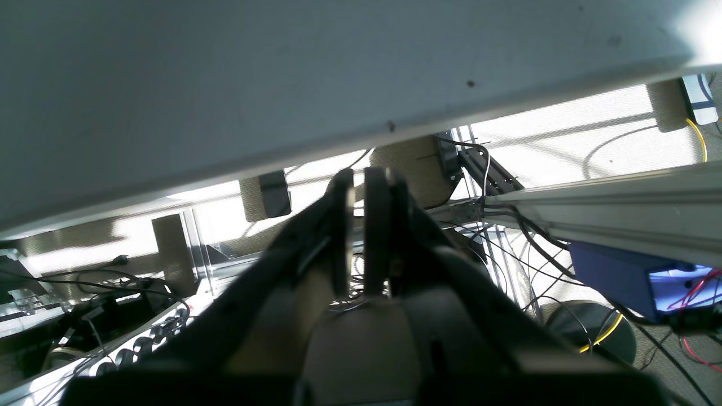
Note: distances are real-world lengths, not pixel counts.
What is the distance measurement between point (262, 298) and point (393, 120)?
3.52 inches

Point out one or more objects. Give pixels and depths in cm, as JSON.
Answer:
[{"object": "blue box", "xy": [615, 276], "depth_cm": 27.3}]

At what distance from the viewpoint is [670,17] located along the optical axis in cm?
11.7

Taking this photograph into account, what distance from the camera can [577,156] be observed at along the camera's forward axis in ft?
2.844

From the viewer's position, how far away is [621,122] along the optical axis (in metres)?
0.849

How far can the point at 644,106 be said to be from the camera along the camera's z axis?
840 millimetres

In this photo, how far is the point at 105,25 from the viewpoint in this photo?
143 millimetres

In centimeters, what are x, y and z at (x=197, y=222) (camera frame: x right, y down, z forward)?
(-53.8, 5.3, 97.6)

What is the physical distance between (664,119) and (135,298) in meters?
1.648

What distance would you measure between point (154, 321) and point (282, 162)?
0.741 metres

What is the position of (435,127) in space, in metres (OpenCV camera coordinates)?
(0.029, -0.033, 0.130)

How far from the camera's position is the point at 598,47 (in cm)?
11.9

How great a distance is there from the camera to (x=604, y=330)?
82.3 centimetres

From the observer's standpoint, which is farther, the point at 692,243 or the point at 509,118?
the point at 509,118

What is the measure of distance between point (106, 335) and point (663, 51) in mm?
1394

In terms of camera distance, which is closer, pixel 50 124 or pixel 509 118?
pixel 50 124

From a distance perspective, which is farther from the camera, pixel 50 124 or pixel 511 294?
pixel 511 294

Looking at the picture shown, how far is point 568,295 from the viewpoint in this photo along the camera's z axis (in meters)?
0.850
